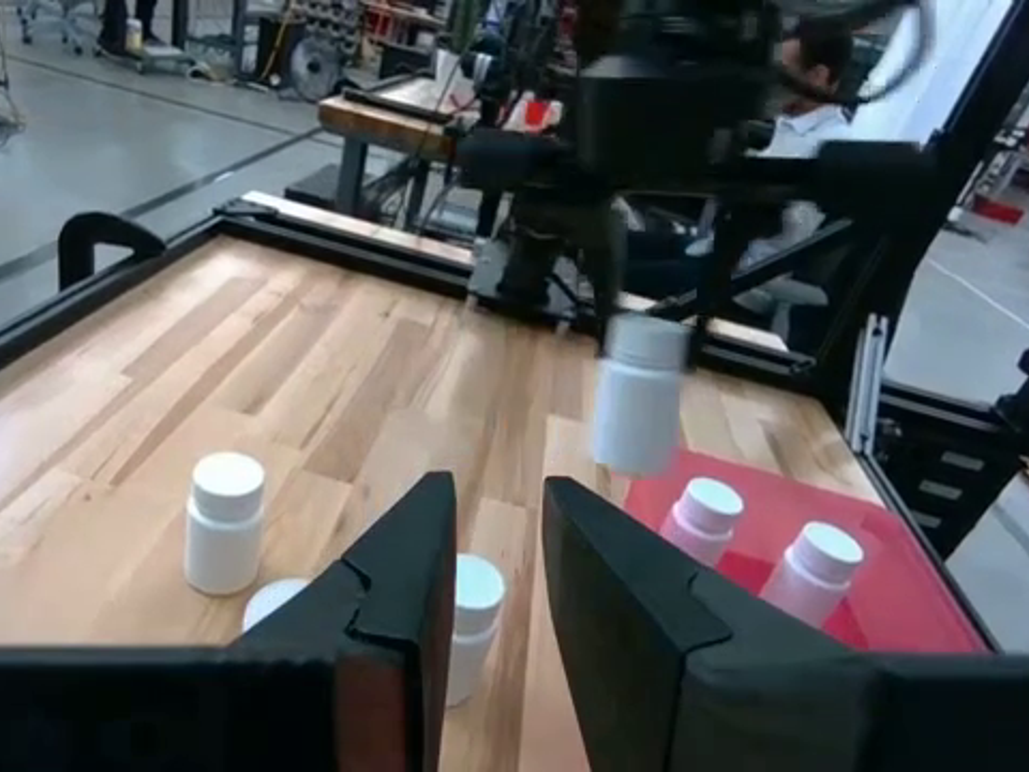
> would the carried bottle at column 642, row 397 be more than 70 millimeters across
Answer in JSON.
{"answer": false}
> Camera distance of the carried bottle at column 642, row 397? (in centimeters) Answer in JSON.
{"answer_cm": 32}
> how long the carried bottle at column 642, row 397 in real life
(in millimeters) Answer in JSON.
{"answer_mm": 76}
